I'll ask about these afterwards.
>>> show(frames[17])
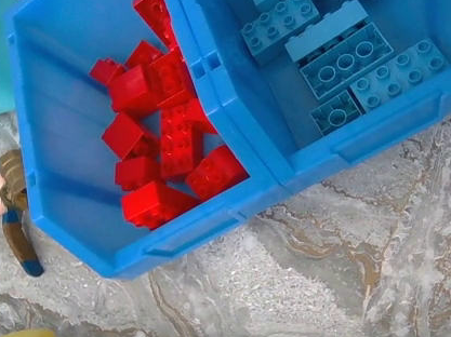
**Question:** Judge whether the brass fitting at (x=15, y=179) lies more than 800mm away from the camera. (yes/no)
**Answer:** no

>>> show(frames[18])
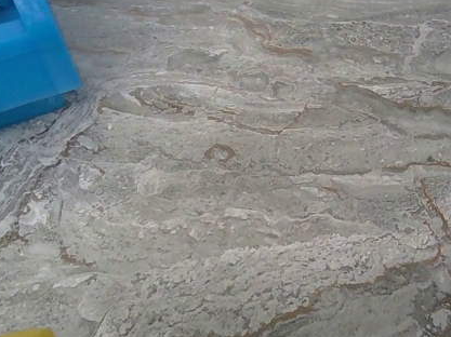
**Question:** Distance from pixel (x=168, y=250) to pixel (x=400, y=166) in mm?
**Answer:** Straight line: 115mm.

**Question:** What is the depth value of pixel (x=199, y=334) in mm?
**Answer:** Looks like 153mm.

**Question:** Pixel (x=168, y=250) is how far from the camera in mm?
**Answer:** It's roughly 177mm from the lens.

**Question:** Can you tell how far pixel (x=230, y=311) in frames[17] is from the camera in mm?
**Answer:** Depth: 323mm.

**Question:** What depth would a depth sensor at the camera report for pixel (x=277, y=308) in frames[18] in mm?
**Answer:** Somewhere near 157mm.

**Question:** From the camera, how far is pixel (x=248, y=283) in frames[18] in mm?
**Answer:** It's about 165mm away.

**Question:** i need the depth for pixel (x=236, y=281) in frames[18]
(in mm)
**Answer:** I'd estimate 166mm.

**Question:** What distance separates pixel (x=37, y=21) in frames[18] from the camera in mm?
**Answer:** Somewhere near 183mm.

